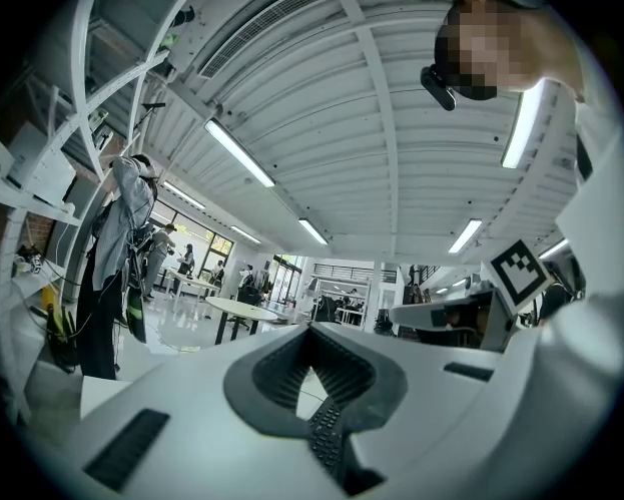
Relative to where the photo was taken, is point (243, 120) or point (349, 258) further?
point (349, 258)

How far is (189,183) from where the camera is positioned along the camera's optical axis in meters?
2.708

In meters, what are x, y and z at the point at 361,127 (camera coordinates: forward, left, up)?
(1.399, -0.561, 1.388)

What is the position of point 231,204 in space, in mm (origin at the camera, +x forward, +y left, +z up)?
(3605, 2099, 1185)

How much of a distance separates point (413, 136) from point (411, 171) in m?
0.550

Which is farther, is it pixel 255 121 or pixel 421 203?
pixel 421 203

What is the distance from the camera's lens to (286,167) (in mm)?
2225

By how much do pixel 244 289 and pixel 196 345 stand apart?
149.1 cm

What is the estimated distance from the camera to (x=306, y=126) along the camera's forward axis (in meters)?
1.520

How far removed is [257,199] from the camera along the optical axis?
3.212 meters

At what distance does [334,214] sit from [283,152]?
1684 mm

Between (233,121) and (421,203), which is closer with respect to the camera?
(233,121)

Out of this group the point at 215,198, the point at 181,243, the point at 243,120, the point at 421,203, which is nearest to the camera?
the point at 243,120

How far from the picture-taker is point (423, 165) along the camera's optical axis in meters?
1.599

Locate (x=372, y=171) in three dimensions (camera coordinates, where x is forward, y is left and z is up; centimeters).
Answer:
(196.2, -86.9, 112.8)

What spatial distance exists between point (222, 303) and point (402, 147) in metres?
2.943

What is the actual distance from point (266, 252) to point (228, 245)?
1479mm

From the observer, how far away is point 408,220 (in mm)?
2780

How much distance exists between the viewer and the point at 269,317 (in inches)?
71.04

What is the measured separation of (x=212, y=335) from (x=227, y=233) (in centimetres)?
343.8

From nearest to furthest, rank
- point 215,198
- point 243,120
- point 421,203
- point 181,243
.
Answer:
1. point 243,120
2. point 421,203
3. point 215,198
4. point 181,243

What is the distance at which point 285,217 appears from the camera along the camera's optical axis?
3730 millimetres

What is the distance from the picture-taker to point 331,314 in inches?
65.53
